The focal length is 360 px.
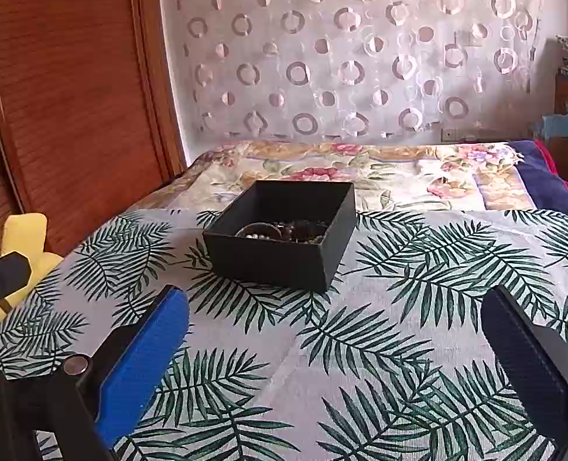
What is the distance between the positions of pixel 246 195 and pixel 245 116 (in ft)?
6.47

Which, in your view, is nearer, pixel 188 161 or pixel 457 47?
pixel 457 47

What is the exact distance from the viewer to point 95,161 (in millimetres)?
1096

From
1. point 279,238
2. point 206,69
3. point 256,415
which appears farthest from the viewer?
point 206,69

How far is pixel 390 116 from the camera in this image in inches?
79.34

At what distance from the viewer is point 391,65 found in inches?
73.02

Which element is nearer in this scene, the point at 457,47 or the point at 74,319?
the point at 74,319

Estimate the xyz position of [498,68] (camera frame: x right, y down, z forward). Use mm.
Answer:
(1214, -917, 1641)

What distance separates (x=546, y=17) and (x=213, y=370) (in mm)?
2316

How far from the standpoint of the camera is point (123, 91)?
46.68 inches

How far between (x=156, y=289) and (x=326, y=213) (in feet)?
0.71

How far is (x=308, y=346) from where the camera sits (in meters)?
0.28

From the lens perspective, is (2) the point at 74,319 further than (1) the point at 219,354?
Yes

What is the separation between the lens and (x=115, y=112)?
1163 mm

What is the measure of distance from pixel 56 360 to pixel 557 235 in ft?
1.82

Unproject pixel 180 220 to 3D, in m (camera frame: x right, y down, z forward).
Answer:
(-0.152, -0.012, 0.515)

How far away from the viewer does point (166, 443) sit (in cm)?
22.0

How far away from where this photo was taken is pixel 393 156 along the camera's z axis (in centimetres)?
135.1

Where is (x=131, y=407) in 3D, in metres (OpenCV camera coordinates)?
(-0.039, 0.045, 0.077)

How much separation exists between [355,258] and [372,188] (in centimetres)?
82.0

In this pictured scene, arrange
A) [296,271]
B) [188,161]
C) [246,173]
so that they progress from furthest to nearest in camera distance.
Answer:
[188,161]
[246,173]
[296,271]

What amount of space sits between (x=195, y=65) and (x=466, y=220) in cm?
222.6

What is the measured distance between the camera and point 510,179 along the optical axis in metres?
1.04
